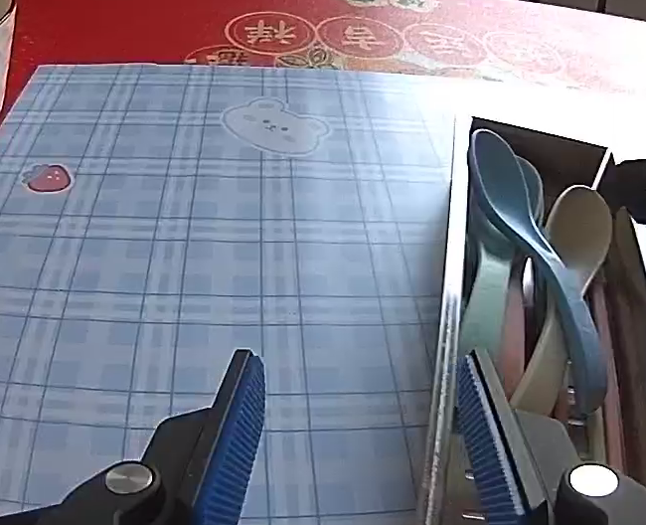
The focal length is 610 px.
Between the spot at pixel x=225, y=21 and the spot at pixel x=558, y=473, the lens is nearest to the spot at pixel x=558, y=473.
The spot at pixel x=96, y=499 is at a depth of 7.6 cm.
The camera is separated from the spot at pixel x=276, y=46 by 44.5 cm.
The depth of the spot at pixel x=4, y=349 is 22.7 cm.
